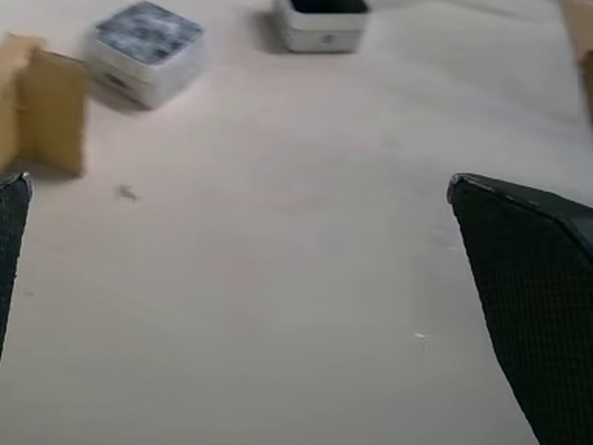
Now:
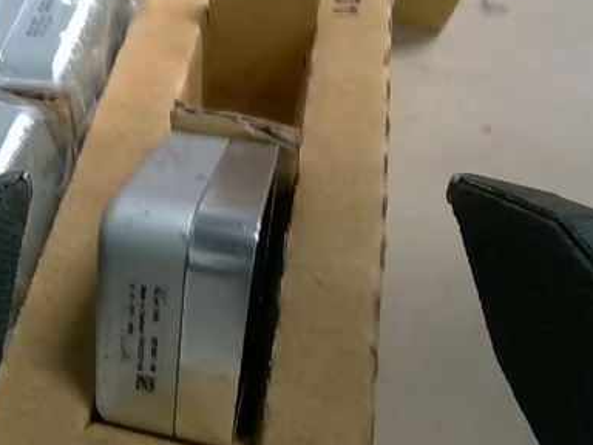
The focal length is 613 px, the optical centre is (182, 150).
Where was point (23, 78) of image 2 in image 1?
out of view
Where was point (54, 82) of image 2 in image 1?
out of view
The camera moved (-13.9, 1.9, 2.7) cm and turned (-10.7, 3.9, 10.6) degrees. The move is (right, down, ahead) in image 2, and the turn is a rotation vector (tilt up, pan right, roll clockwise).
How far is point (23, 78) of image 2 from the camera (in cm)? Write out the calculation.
Same point in image 1: out of view, so can't triangulate
Estimated depth ≈ 11.3 cm
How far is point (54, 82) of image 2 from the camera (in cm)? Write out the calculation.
Same point in image 1: out of view, so can't triangulate
Estimated depth ≈ 11.5 cm
